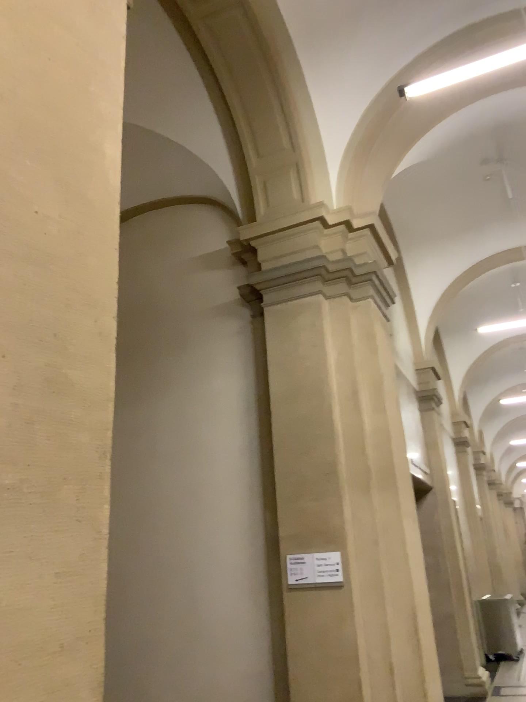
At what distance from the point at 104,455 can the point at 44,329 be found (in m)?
0.34

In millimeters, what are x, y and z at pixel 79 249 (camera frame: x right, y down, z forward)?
(-485, -261, 1539)

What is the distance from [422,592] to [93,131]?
13.2 ft

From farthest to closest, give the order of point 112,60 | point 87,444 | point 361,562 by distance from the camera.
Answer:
point 361,562 → point 112,60 → point 87,444

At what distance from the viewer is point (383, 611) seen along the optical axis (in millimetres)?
4316

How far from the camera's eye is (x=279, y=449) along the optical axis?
4766mm

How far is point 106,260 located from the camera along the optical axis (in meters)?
1.64

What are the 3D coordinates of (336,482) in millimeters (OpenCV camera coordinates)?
(568, 1040, 4566)

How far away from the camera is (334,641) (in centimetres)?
418

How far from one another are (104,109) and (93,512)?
1196 millimetres

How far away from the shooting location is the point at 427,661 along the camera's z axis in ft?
13.9

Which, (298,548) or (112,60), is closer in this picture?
(112,60)

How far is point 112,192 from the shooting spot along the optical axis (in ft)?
5.66

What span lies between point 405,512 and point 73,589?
3.73 meters

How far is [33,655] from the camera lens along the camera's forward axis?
3.80 ft

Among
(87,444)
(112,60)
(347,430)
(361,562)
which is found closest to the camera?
(87,444)

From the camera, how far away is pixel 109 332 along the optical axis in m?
1.58

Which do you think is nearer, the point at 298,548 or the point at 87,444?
the point at 87,444

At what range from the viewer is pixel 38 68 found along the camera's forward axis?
5.06 feet

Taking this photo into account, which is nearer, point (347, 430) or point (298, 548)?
point (298, 548)

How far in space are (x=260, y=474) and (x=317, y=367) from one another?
103cm

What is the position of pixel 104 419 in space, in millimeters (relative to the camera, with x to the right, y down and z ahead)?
(-405, 178, 1482)

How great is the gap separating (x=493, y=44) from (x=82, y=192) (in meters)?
2.85
